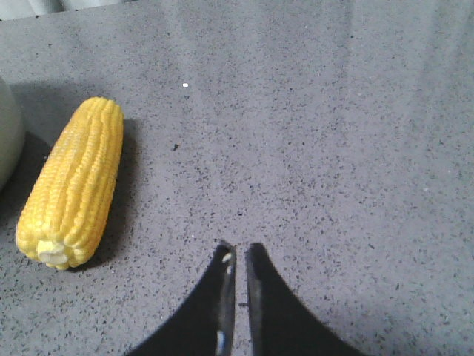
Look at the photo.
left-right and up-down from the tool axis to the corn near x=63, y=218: 10.4cm left / 3.2cm down.
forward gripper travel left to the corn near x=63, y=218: 9.6cm.
